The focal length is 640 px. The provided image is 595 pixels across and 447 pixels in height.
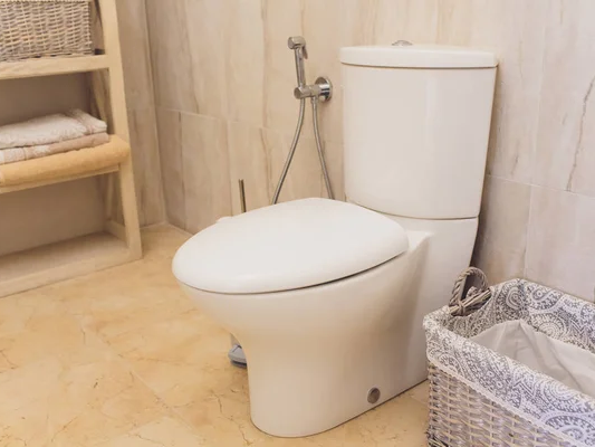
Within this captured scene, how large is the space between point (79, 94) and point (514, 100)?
58.9 inches

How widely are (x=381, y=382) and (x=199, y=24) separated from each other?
4.19ft

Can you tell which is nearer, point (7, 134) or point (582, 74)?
point (582, 74)

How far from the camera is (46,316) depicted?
179 centimetres

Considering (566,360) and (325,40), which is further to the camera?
(325,40)

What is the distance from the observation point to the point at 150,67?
2309mm

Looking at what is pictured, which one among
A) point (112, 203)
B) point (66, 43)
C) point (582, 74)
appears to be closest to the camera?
point (582, 74)

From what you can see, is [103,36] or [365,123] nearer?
[365,123]

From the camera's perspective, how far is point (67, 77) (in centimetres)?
212

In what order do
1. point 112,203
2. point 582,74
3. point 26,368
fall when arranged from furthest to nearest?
point 112,203, point 26,368, point 582,74

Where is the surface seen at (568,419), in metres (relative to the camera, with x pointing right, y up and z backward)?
(0.39, -0.28, -0.91)

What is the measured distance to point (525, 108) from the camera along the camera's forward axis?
1208mm

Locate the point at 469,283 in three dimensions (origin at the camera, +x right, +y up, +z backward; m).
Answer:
(0.37, -0.13, -1.38)

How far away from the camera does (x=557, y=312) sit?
46.9 inches

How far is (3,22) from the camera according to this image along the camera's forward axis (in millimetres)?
1721

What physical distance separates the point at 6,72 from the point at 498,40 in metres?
1.28

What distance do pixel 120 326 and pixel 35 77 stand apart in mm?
893

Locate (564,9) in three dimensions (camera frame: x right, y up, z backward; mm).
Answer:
(465, 373, -1109)

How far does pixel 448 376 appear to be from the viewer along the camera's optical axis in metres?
1.09

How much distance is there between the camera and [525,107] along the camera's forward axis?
3.96 ft

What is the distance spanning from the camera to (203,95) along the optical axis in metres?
2.10

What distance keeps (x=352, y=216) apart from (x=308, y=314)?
239 mm

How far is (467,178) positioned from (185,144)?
4.10 ft
